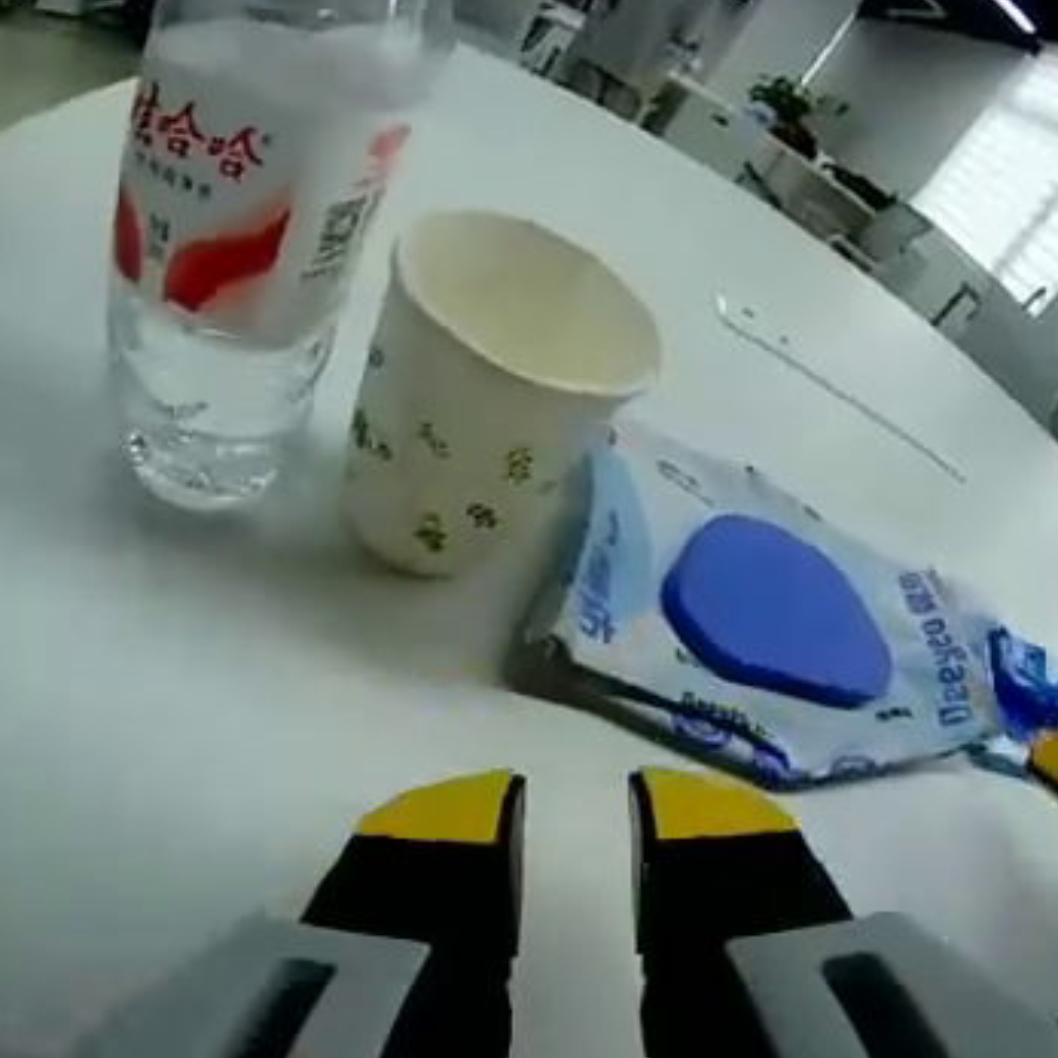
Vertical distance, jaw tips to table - 3.3 cm
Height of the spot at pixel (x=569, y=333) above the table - 6.8 cm
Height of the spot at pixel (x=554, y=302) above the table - 7.0 cm
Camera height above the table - 14.3 cm
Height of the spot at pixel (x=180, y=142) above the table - 9.9 cm
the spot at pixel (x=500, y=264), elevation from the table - 7.3 cm
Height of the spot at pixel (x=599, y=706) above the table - 0.0 cm
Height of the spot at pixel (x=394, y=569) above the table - 0.0 cm
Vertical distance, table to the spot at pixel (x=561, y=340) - 6.5 cm
